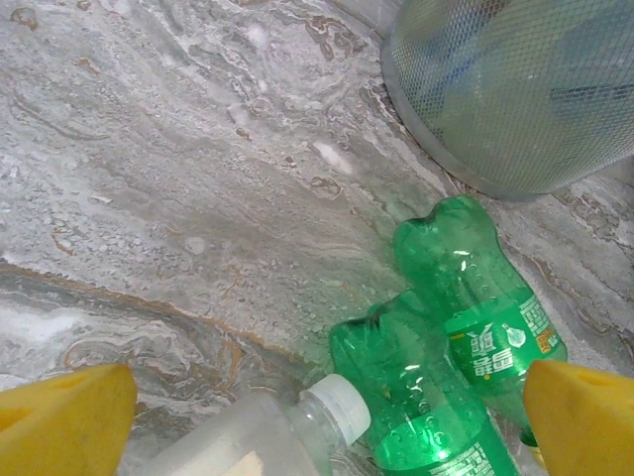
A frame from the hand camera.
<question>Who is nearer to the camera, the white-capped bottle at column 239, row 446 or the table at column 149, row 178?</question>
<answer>the white-capped bottle</answer>
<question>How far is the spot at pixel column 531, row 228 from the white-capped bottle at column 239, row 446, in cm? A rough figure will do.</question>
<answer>approx. 29 cm</answer>
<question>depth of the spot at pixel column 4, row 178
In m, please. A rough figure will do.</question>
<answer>approx. 0.19 m</answer>
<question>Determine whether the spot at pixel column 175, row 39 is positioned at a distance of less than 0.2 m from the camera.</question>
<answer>no</answer>
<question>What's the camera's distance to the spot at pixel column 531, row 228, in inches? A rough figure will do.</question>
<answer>approx. 13 in</answer>
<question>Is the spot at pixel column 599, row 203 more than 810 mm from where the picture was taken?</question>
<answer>no</answer>
